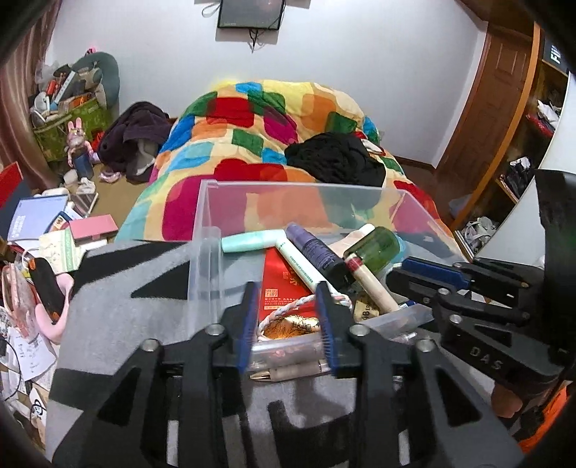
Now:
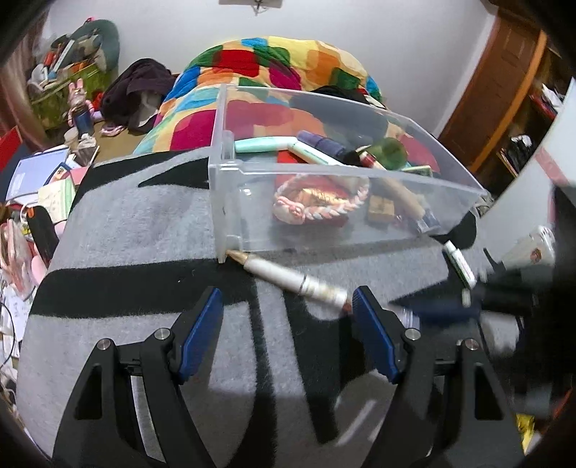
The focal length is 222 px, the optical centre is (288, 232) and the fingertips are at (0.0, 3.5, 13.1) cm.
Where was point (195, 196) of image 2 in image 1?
[185, 309]
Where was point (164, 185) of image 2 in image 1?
[156, 299]
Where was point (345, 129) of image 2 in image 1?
[339, 207]
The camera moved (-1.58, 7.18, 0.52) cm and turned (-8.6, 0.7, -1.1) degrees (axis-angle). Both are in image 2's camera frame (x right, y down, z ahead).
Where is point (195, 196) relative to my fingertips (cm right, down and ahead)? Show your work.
Same point in image 1: (185, 309)
Lens distortion: too large to triangulate
Estimated depth ≈ 17.5 cm
Right of the camera ≈ -7.9 cm
Down from the camera ≈ -3.1 cm
From the fingertips = (right, down, depth) − fingertips = (-7.9, -3.1, 17.5) − (0.0, 3.5, 13.1) = (-7.9, -6.6, 4.4) cm
Between the fingers? no
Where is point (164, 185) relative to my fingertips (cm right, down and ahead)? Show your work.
Same point in image 1: (156, 299)
Lens distortion: too large to triangulate
Estimated depth ≈ 16.5 cm
Right of the camera ≈ -10.5 cm
Down from the camera ≈ -4.0 cm
From the fingertips = (right, down, depth) − fingertips = (-10.5, -4.0, 16.5) − (0.0, 3.5, 13.1) = (-10.5, -7.5, 3.4) cm
Between the fingers? no
